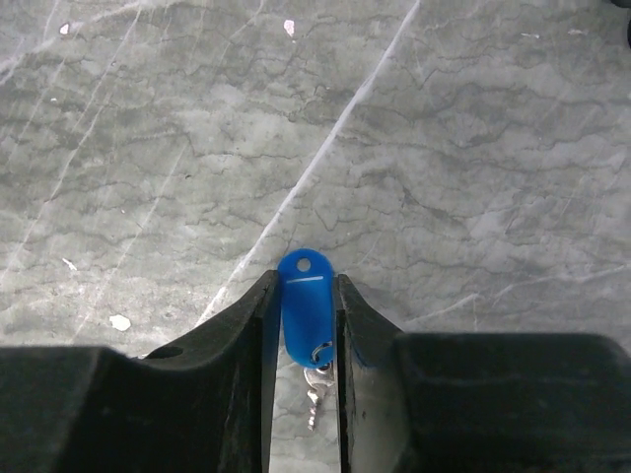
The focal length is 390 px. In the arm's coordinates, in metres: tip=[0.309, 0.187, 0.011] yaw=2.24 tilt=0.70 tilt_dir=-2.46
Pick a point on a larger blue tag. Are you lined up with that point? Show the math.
Larger blue tag: at (306, 270)
Where the gripper would land if lowered vertically: (314, 277)
Error right in the image ≈ -0.003 m
Error up in the image ≈ 0.004 m
Image right, in the arm's axes = (cos(yaw), sin(yaw)) = (cos(2.24), sin(2.24)) = (-0.620, 0.784)
Image up, in the arm's axes = (-sin(yaw), cos(yaw)) = (-0.784, -0.620)
Move = error right × image right + error up × image up = -0.003 × (-0.620, 0.784) + 0.004 × (-0.784, -0.620) = (-0.001, -0.005) m
Target = tip + move = (0.309, 0.187) + (-0.001, -0.005) = (0.308, 0.182) m
Distance to move = √((-0.001)² + (-0.005)²) = 0.005 m
Lined up (within 0.02 m)? 0.005 < 0.02, so yes
